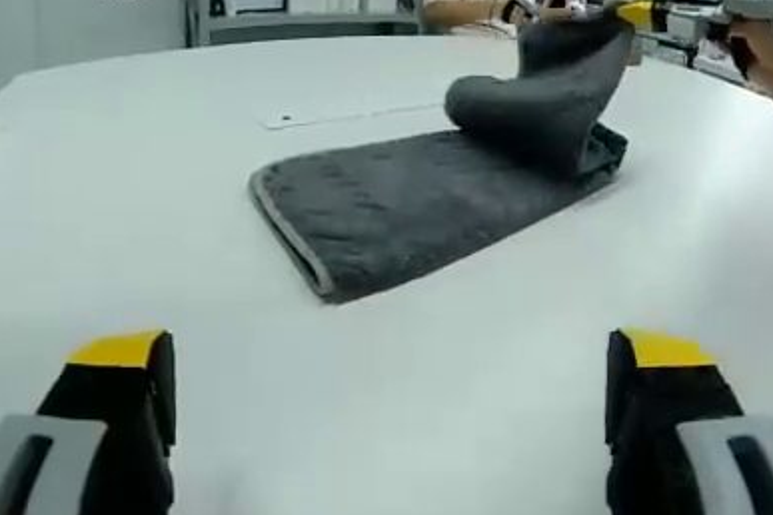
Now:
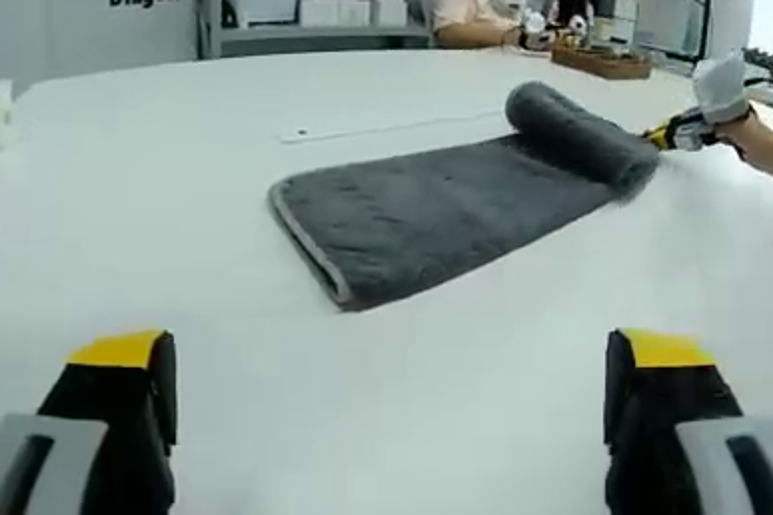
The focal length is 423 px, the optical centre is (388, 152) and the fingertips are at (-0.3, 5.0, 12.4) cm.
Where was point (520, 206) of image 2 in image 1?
[511, 192]
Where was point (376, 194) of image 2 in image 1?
[362, 180]
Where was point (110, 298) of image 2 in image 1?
[95, 289]
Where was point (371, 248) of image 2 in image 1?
[354, 236]
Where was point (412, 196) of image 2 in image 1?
[399, 182]
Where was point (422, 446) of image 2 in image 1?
[410, 446]
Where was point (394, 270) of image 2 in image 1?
[379, 259]
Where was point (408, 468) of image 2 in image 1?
[396, 470]
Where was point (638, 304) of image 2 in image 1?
[630, 297]
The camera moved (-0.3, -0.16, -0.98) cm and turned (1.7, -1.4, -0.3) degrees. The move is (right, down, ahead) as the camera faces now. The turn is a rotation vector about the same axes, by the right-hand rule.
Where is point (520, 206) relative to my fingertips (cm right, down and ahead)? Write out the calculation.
In image 1: (511, 192)
Lens distortion: small
Without the rotation = (511, 192) rotated by (-1.7, 1.4, 0.3) degrees = (522, 206)
Parallax in x = 522 - 520 = 2 px, too small to triangulate
Estimated depth ≈ 35.7 cm
Right of the camera ≈ 11.6 cm
Down from the camera ≈ 4.8 cm
Offset = (right, down, depth) - fingertips = (11.6, 4.8, 35.7) - (-0.3, 5.0, 12.4) = (11.9, -0.2, 23.3) cm
Would the fingertips close on that exact spot? no
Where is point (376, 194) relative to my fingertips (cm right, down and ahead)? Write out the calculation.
In image 1: (362, 180)
Lens distortion: small
Without the rotation = (362, 180) rotated by (-1.7, 1.4, 0.3) degrees = (372, 192)
Parallax in x = 372 - 376 = -4 px, too small to triangulate
Estimated depth ≈ 36.1 cm
Right of the camera = (x - centre x) × depth / focal length = (376 - 388) × 36.1 / 423 = -1.0 cm
Down from the camera = (y - centre y) × depth / focal length = (194 - 152) × 36.1 / 423 = 3.6 cm
Offset = (right, down, depth) - fingertips = (-1.0, 3.6, 36.1) - (-0.3, 5.0, 12.4) = (-0.7, -1.4, 23.7) cm
Would the fingertips close on that exact spot? no
